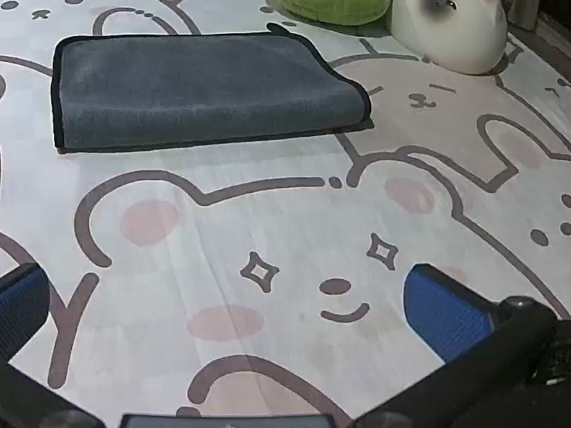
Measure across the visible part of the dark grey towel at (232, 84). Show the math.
Real size ~ 29.5 cm
Edge pixels: (51, 96), (344, 78)
Apparent size = sqrt((344 - 51)**2 + (96 - 78)**2) = 294 px
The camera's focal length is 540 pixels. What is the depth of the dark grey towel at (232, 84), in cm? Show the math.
Depth = focal length * real size / apparent size = 540 * 29.5 / 294 = 54.2 cm
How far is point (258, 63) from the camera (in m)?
0.583
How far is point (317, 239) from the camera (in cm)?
40.7
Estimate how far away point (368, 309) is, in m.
0.359
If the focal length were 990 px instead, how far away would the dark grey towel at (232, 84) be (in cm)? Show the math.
Depth = focal length * real size / apparent size = 990 * 29.5 / 294 = 99.3 cm
